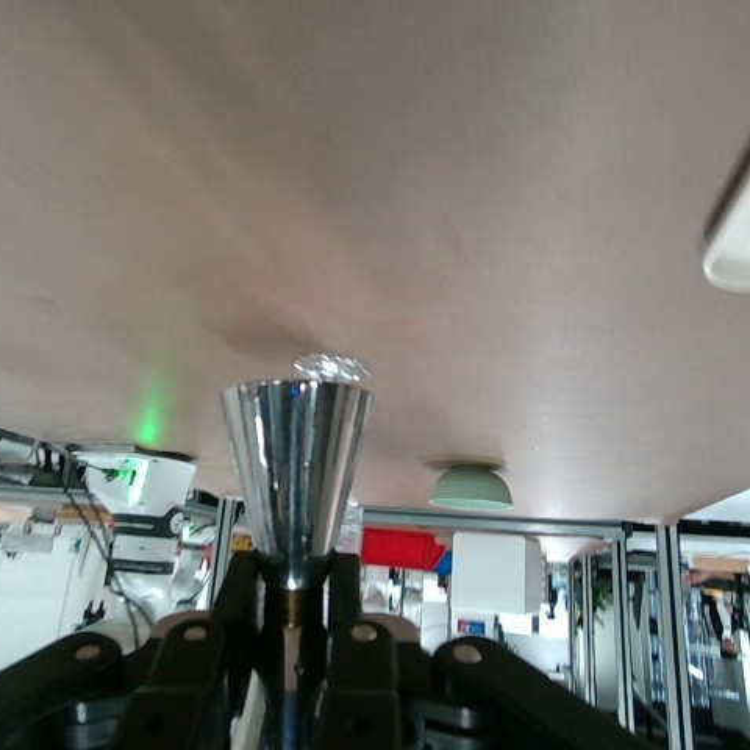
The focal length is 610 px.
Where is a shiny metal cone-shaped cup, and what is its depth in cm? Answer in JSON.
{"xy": [292, 428], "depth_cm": 14.1}
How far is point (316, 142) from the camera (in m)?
0.254
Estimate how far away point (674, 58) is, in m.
0.198
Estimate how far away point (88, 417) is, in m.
0.855
